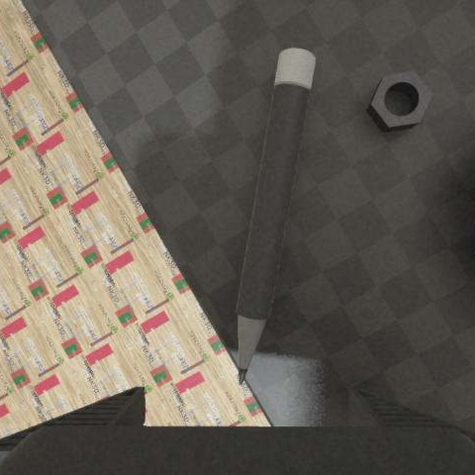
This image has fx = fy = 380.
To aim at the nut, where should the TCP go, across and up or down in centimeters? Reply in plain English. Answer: You'd go 6.2cm right and 12.8cm up.
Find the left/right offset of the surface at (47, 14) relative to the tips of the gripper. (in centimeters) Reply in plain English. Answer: 8.9cm left.
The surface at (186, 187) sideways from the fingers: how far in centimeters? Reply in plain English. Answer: 2.6cm left to line up with the surface at (186, 187).
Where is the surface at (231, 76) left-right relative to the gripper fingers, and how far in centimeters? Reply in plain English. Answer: About 0.7cm left.
